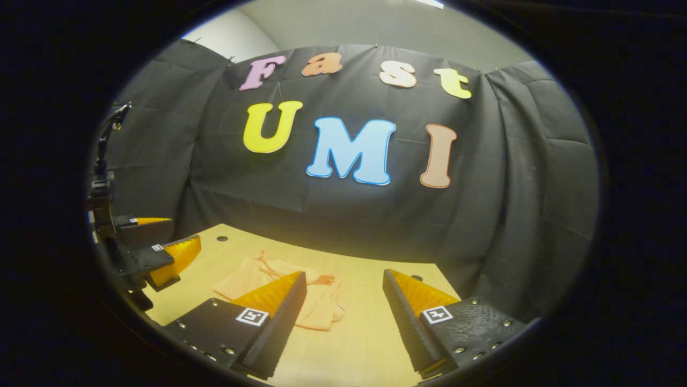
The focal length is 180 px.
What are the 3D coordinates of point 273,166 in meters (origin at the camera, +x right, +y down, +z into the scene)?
(-0.316, -0.159, 0.721)

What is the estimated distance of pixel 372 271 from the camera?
594mm

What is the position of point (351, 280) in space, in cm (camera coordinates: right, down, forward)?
(2.5, 31.9, 52.5)

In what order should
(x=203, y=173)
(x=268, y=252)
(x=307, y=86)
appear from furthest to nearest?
(x=203, y=173) > (x=307, y=86) > (x=268, y=252)

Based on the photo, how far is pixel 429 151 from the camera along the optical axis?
24.51 inches

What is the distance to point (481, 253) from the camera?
0.61 meters

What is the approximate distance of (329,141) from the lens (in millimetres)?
689

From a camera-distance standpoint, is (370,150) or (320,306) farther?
(370,150)

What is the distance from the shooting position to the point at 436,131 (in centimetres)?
60.5

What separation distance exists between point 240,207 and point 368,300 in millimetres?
740

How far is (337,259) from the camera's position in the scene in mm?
656

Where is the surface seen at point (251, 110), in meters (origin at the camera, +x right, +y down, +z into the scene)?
(-0.508, -0.548, 0.734)

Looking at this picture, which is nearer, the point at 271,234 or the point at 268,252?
the point at 268,252

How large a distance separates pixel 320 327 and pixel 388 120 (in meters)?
0.84

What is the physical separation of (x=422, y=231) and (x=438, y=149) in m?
0.40

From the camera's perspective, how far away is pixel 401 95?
62.5cm

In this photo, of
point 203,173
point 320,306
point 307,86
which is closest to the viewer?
point 320,306

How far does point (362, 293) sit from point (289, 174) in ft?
1.96

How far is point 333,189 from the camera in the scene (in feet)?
2.27

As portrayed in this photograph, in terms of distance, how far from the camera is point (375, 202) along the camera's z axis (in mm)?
675

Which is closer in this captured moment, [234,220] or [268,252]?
[268,252]

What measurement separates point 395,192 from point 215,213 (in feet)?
3.13

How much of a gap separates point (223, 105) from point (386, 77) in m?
1.02
